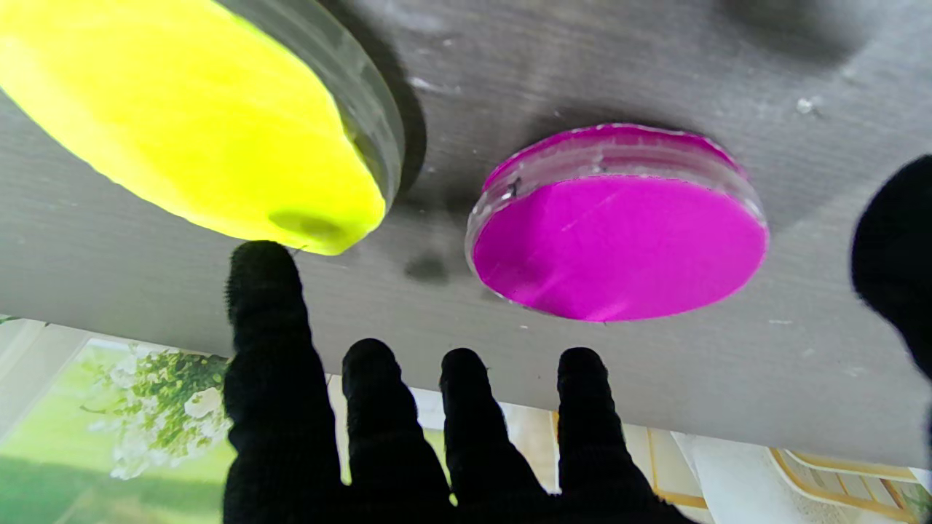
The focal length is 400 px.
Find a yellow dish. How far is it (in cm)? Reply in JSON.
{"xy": [188, 123], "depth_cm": 8.9}
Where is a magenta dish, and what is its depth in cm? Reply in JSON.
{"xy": [618, 241], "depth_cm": 11.3}
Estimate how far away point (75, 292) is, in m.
0.29
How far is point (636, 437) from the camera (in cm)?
46.1
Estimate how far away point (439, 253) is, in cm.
16.7
